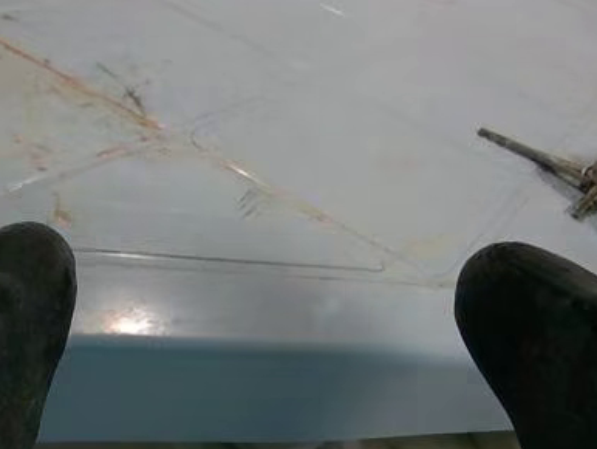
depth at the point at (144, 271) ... 17.2 centimetres
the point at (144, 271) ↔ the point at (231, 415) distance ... 4.7 centimetres
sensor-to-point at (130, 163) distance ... 21.0 centimetres
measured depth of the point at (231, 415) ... 17.6 centimetres
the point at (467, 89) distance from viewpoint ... 38.0 centimetres
